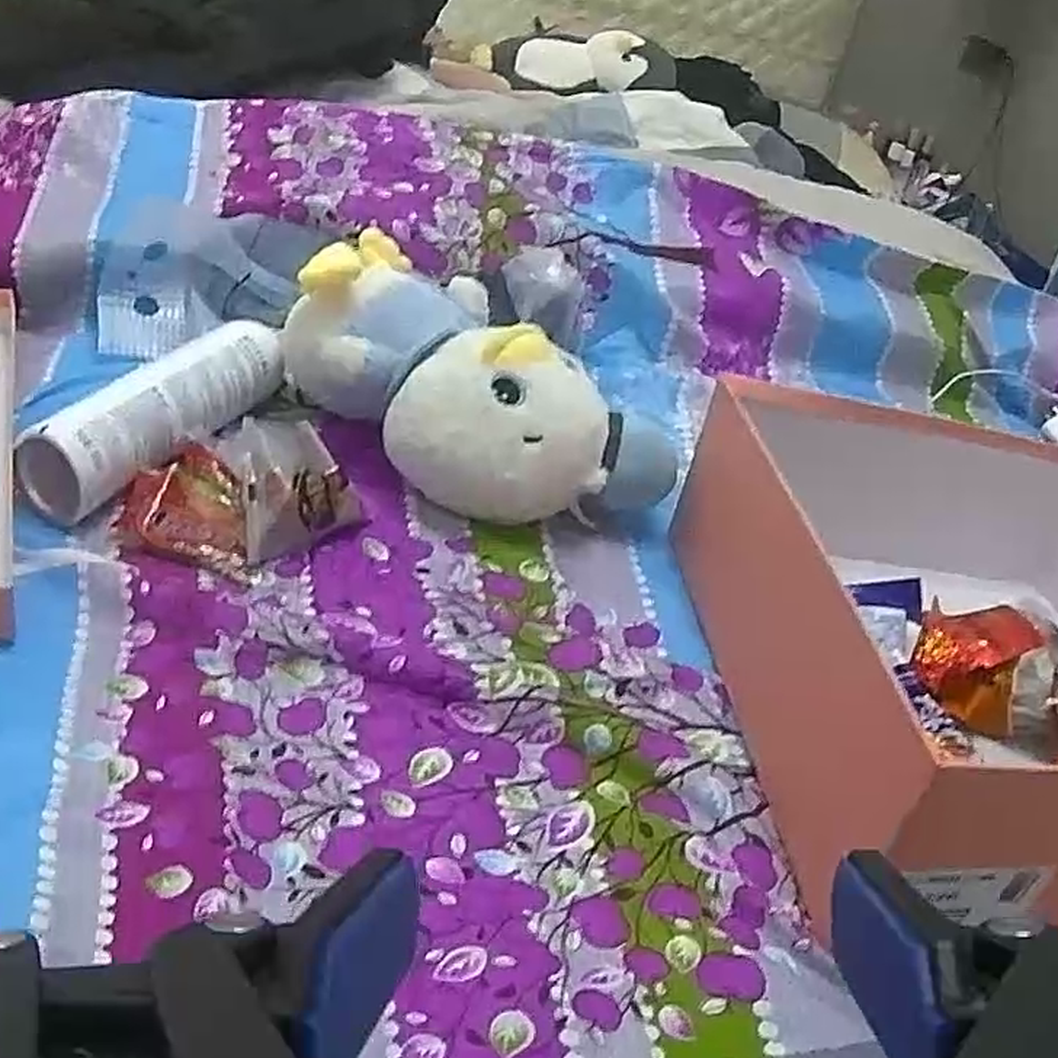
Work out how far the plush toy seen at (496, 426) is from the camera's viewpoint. roughly 609 mm
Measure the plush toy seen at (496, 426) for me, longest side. roughly 244 mm
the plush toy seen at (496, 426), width roughly 117 mm
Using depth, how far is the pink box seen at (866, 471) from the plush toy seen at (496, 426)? roughly 257 mm
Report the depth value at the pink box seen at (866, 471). roughly 714 mm
